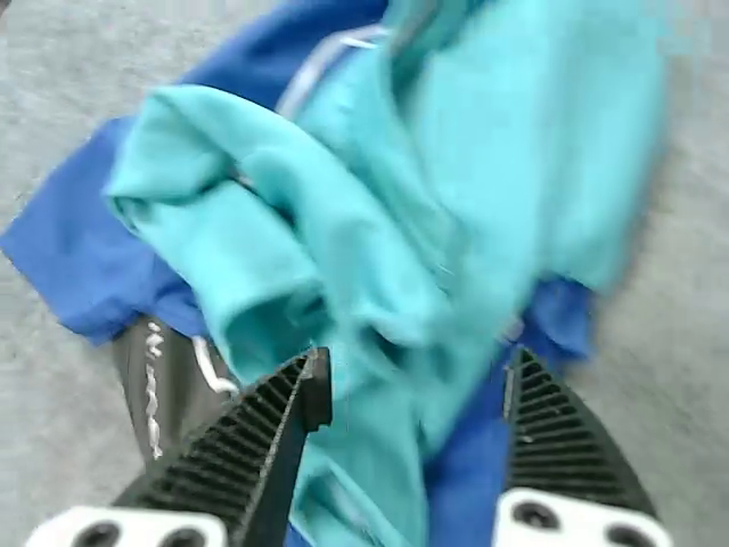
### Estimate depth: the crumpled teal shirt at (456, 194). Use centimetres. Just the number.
20.4

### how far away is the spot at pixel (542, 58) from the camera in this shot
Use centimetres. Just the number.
20.1

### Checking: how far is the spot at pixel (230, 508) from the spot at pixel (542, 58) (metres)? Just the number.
0.193

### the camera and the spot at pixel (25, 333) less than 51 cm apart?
Yes

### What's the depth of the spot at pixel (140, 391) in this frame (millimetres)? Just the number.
229

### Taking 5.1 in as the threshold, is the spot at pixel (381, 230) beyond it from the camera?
Yes

